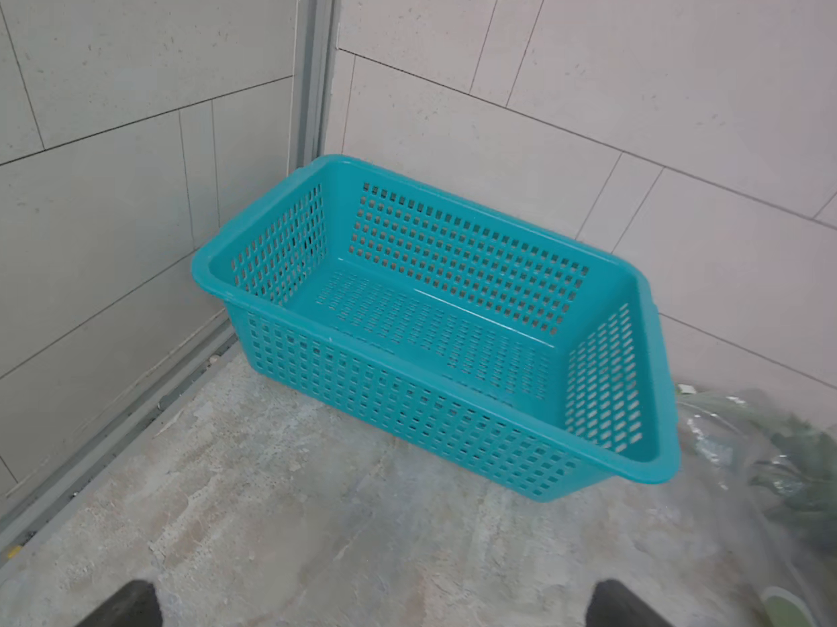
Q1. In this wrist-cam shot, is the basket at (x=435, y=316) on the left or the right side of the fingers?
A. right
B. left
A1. A. right

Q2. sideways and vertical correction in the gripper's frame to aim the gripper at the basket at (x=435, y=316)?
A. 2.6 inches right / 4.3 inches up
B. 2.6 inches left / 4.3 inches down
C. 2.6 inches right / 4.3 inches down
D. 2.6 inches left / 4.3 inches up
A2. C. 2.6 inches right / 4.3 inches down

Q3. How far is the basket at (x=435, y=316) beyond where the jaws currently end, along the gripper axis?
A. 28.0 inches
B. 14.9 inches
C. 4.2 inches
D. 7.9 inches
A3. B. 14.9 inches

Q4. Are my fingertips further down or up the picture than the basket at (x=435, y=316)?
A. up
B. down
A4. B. down

